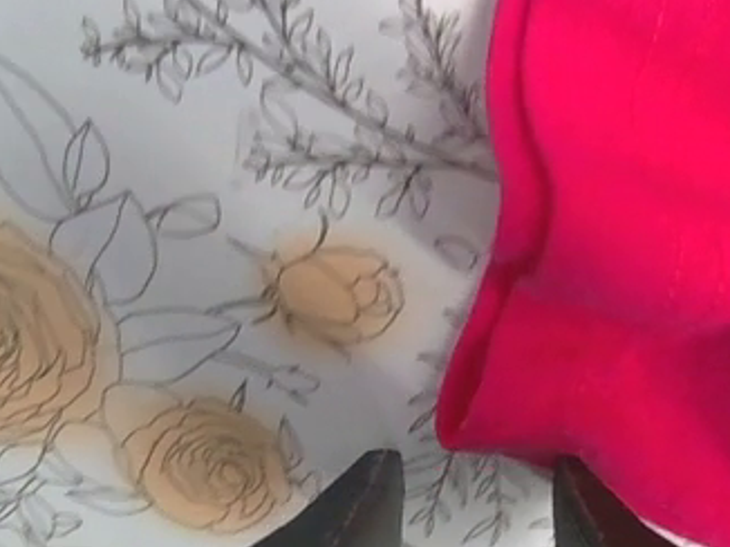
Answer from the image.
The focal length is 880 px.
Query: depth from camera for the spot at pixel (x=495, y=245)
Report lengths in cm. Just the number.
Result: 13.1
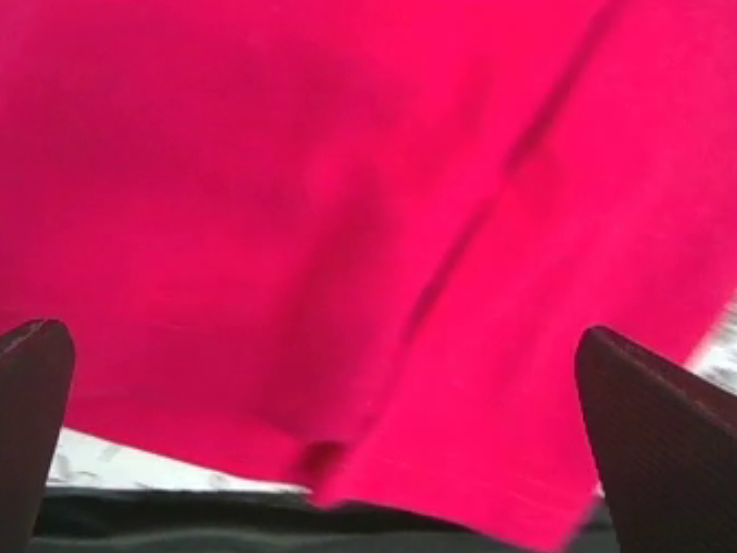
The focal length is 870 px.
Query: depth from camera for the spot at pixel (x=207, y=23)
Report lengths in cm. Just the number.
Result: 16.8
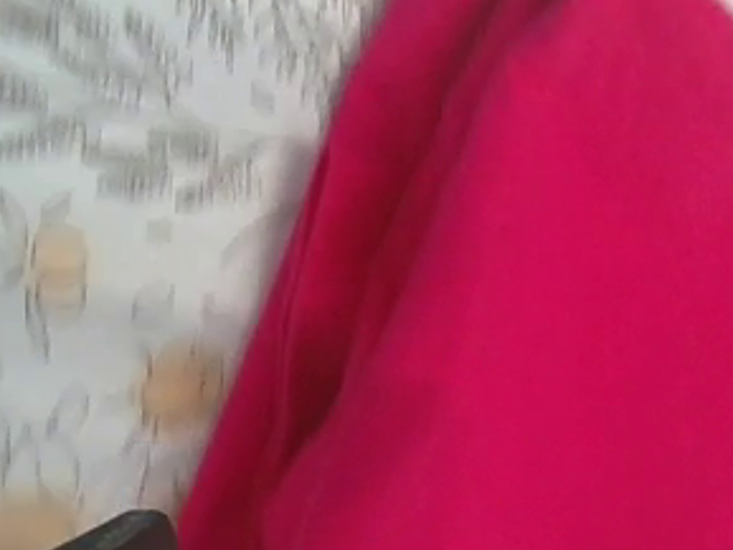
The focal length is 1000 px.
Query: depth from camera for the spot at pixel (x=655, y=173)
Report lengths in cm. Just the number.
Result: 22.8
